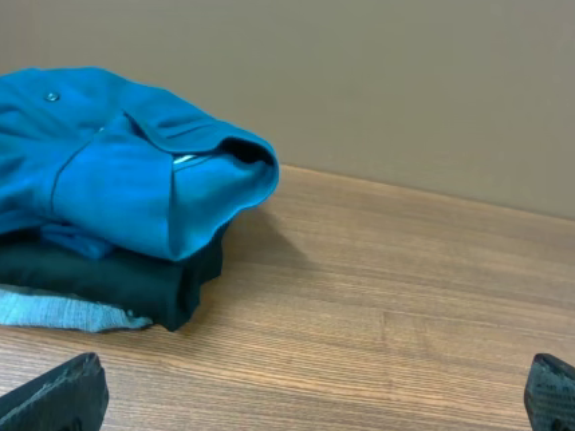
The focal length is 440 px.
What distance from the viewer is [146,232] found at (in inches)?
11.06

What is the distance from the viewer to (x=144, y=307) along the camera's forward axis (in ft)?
0.952

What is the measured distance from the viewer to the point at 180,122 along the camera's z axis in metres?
0.413

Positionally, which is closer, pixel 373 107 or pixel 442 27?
pixel 442 27

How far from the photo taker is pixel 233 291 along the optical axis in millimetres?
377

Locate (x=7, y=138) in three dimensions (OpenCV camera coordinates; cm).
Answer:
(-20.7, -5.7, 33.8)

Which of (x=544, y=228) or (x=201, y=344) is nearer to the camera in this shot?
(x=201, y=344)

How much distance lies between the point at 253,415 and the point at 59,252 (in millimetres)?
163

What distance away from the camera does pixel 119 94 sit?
1.384ft

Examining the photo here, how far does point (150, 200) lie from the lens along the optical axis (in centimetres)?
29.4

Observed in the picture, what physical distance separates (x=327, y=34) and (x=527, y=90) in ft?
0.878

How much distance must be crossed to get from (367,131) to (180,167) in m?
0.333

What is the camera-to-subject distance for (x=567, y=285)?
1.521ft

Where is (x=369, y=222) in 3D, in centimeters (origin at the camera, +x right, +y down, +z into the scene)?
(9.9, 0.9, 51.7)

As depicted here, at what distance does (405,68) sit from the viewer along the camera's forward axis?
21.47 inches

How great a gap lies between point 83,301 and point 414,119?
0.456m

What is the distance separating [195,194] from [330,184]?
30.0 cm

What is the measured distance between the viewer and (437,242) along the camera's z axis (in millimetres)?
501

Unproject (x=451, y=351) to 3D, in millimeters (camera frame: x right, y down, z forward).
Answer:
(136, 113, 350)

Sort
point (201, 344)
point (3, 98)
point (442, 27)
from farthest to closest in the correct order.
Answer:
point (442, 27)
point (3, 98)
point (201, 344)

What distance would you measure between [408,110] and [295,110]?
0.151 metres

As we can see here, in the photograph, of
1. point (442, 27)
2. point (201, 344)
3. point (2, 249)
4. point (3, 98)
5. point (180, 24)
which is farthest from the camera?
point (180, 24)

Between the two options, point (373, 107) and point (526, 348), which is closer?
point (526, 348)
